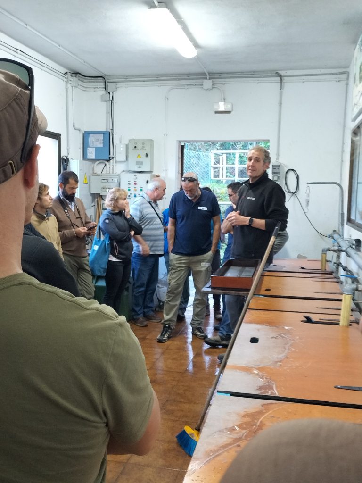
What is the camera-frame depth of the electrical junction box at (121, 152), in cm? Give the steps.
Opposite edges: (120, 143), (120, 162)
True size across the view ≈ 27.4 cm
Apparent size = 162 - 143 = 19 px
Focal length ≈ 440 px
Distance from the camera = focal length * true size / apparent size = 440 * 27.4 / 19 = 634.5 cm
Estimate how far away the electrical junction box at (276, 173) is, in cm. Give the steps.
Opposite edges: (276, 162), (275, 181)
True size across the view ≈ 25.4 cm
Apparent size = sqrt((276 - 275)^2 + (181 - 162)^2) = 19 px
Distance from the camera = focal length * true size / apparent size = 440 * 25.4 / 19 = 588.2 cm
